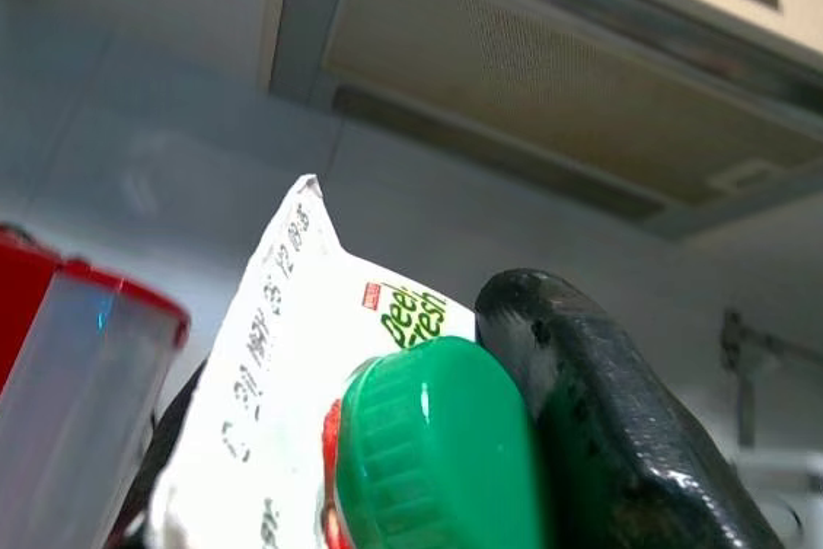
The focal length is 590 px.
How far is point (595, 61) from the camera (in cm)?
47.5
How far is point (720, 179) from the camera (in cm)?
60.1
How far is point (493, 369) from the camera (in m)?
0.069
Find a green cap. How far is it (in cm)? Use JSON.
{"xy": [437, 490], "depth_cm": 5.7}
